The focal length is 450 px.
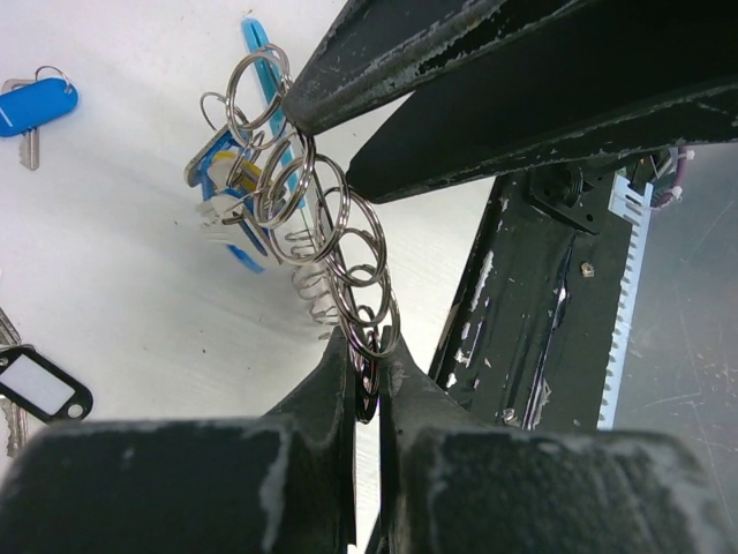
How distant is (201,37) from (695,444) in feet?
1.081

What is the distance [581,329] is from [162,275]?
276mm

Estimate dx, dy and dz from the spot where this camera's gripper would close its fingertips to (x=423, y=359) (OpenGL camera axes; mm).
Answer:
(32, -32, -130)

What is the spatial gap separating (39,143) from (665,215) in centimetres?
45.0

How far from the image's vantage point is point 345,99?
7.9cm

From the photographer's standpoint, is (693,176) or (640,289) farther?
(693,176)

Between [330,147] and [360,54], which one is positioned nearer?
[360,54]

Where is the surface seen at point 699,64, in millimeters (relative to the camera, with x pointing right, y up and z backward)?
(50, 33, -69)

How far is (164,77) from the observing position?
27.0cm

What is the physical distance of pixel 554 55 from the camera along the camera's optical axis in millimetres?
84

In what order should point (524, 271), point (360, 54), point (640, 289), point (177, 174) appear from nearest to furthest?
point (360, 54)
point (177, 174)
point (524, 271)
point (640, 289)

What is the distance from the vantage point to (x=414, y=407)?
81 mm

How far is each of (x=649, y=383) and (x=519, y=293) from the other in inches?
4.86

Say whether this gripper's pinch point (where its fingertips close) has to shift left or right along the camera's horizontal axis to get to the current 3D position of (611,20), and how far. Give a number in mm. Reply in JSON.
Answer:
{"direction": "right", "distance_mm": 45}

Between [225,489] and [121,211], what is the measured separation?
25.2cm

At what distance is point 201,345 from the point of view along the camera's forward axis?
0.239 metres

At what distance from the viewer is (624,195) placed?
370 millimetres

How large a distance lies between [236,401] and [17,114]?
18.9 centimetres

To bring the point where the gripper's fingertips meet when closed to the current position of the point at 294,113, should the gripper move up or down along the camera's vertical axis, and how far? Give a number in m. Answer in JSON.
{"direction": "up", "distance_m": 0.050}

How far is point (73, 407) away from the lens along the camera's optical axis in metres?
0.213

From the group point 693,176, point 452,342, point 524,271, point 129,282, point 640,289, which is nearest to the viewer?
point 129,282

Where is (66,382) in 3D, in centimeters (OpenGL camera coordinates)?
(-14.9, -5.1, -21.4)

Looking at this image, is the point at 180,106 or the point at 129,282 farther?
the point at 180,106

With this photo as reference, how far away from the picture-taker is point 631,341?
33.2 centimetres

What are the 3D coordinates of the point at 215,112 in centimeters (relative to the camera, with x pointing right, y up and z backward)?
(-9.9, 10.0, -27.5)

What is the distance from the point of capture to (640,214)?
0.371 metres

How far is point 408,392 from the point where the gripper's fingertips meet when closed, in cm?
6.0
